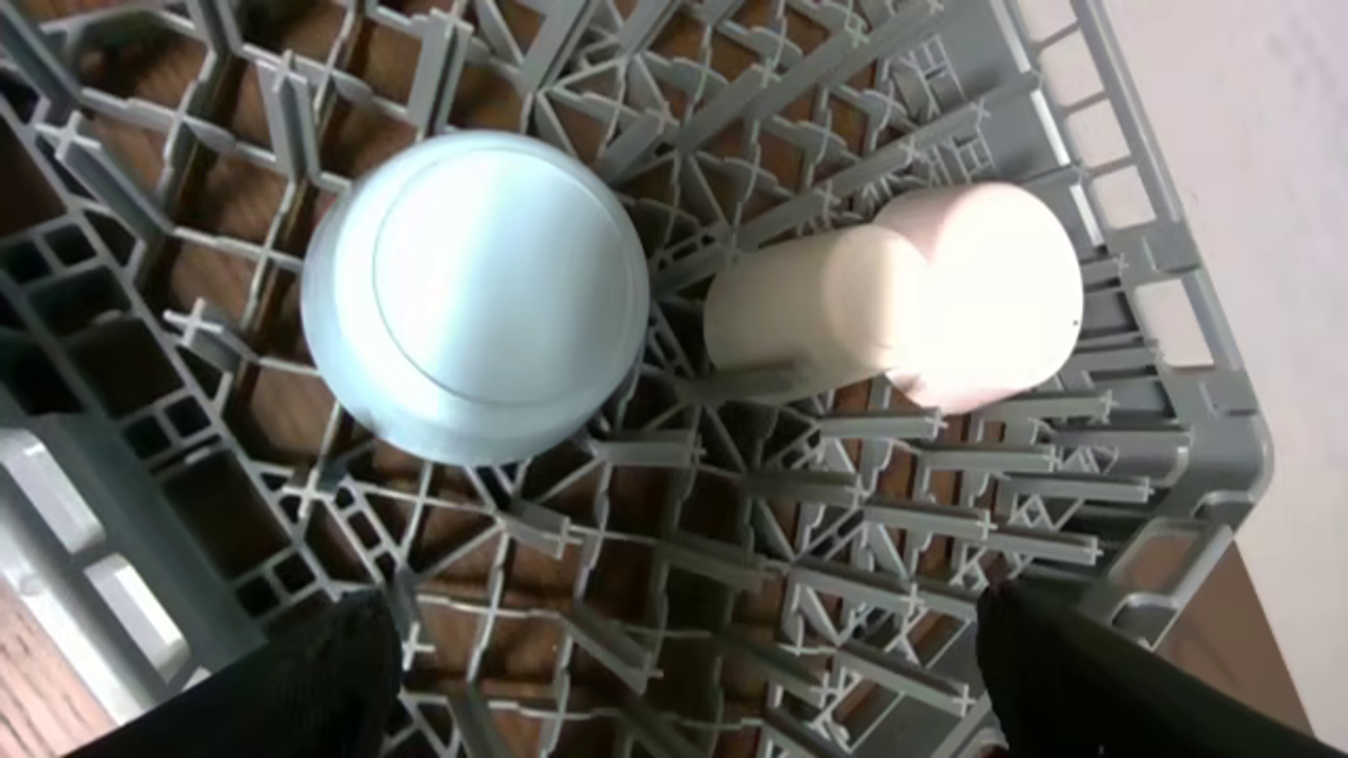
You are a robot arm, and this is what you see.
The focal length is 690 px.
How far is the white cup at <811, 316> away from the light blue bowl at <474, 295>? No need to be exact.
13 centimeters
Depth of the light blue bowl at <474, 295> from the viewer? No need to be exact.
21 centimeters
What's the z-distance of the white bowl at <990, 285> from the camera? No need to be exact.
31 centimeters
